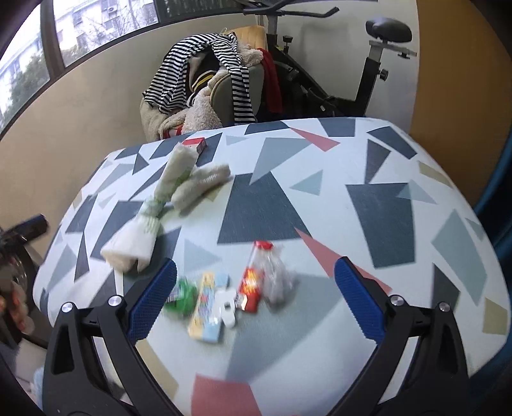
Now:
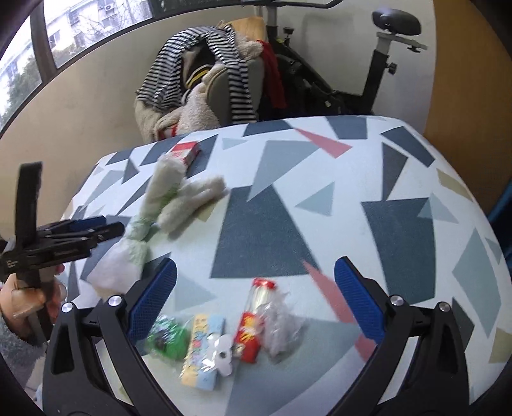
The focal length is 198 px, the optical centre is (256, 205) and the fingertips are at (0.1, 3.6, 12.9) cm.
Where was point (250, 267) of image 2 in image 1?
[251, 234]
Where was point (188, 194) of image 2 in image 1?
[198, 178]
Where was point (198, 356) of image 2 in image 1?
[204, 310]
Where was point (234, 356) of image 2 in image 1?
[237, 307]
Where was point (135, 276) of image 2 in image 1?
[148, 246]
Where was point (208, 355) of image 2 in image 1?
[214, 309]
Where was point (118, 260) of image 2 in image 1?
[133, 230]
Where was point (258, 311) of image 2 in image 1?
[259, 267]
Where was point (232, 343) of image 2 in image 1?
[235, 294]
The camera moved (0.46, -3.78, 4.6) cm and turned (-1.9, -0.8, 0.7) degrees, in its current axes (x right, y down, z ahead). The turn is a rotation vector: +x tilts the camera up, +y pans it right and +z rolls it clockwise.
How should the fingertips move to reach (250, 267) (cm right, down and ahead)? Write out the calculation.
In image 1: (251, 234)
Lens distortion: small
With the camera's turn undone = (251, 234) rotated by (1.9, 0.8, -0.7) degrees = (254, 227)
Disparity in y = 227 - 267 = -40 px
Pixels from centre = 227 - 205 = 22 px
Depth = (focal length * move down - pixels from centre * move ahead) / disparity = (198 * (-3.78) - 22 * 4.6) / (-40) = (-748.44 - 101.2) / (-40) = -849.64 / (-40) = 21.2 cm
Right of the camera: about -0.7 cm
Down from the camera: about 6.9 cm
Offset = (right, down, depth) - fingertips = (-0.7, 6.9, 21.2) - (0.1, 3.6, 12.9) = (-0.8, 3.3, 8.3) cm
Between the fingers? no
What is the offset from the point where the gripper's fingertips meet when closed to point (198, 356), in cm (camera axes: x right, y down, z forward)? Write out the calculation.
In image 1: (204, 310)
Lens distortion: too large to triangulate
Depth by eye: about 13.8 cm
Right of the camera: about -5.4 cm
Down from the camera: about 14.1 cm
Offset = (right, down, depth) - fingertips = (-5.4, 14.1, 13.8) - (0.1, 3.6, 12.9) = (-5.5, 10.5, 0.9) cm
Between the fingers? no
